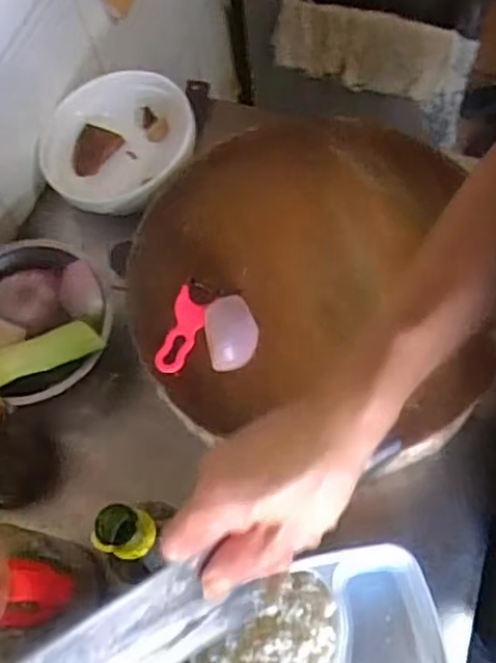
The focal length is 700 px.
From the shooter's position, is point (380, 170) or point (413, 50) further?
point (413, 50)

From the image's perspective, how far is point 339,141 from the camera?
30.06 inches

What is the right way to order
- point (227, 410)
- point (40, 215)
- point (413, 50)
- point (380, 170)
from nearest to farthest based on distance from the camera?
1. point (227, 410)
2. point (380, 170)
3. point (40, 215)
4. point (413, 50)

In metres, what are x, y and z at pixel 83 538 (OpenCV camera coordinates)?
(-0.167, 0.210, 0.735)

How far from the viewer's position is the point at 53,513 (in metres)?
0.737

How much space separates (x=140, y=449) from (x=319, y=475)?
43.5 centimetres

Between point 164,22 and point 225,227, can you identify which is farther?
point 164,22

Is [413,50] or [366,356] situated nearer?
[366,356]

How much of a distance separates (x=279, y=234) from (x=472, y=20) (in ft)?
1.997

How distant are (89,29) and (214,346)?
50.9cm

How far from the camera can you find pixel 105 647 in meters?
0.403

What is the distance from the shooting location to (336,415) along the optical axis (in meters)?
0.386

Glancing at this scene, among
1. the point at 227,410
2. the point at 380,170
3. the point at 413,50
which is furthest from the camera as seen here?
the point at 413,50

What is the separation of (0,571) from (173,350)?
256 mm

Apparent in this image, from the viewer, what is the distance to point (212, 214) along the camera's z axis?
739mm

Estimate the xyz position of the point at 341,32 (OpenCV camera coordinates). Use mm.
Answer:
(165, -525, 1201)

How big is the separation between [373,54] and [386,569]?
0.912 meters

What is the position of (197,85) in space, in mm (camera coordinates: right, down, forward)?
(-66, -321, 904)

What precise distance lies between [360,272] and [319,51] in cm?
70.1

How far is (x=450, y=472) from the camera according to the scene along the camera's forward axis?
27.74 inches

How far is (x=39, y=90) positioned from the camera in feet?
2.768

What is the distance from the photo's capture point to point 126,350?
2.546 ft

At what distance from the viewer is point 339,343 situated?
69.0 centimetres
